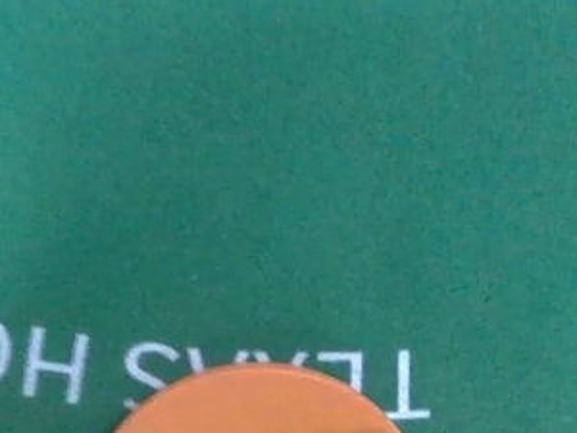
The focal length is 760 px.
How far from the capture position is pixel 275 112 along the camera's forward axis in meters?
0.10

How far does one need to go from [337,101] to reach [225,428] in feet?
0.15

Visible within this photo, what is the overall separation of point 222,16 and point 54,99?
2.4 cm

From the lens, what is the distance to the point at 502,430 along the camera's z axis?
0.11 m

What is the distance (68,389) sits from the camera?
0.330 feet

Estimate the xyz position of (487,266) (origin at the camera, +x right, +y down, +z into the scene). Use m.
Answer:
(0.027, 0.007, 0.108)

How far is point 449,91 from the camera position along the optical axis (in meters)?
0.10

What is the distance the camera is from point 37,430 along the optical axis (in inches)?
3.97

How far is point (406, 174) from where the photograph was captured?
0.10 meters

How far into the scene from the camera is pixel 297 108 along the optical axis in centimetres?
10.0

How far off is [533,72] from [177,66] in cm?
4.7

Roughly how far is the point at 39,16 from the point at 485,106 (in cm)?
6.0

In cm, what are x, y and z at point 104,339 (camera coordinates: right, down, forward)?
(-2.5, 1.7, 10.0)

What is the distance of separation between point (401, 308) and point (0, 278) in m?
0.06

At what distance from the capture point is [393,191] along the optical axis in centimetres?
10.4

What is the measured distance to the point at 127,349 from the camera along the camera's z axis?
0.10 meters

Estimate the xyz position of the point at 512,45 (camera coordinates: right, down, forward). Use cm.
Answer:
(2.9, -2.2, 10.4)
